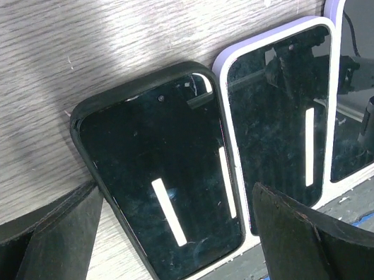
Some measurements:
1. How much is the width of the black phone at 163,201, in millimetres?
Approximately 75 mm.
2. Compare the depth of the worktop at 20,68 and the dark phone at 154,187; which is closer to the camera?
The worktop.
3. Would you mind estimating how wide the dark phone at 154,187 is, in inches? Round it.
Approximately 3 in.
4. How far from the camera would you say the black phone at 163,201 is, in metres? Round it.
Approximately 0.16 m.
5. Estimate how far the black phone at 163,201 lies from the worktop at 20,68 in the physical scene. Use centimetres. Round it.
Approximately 10 cm.
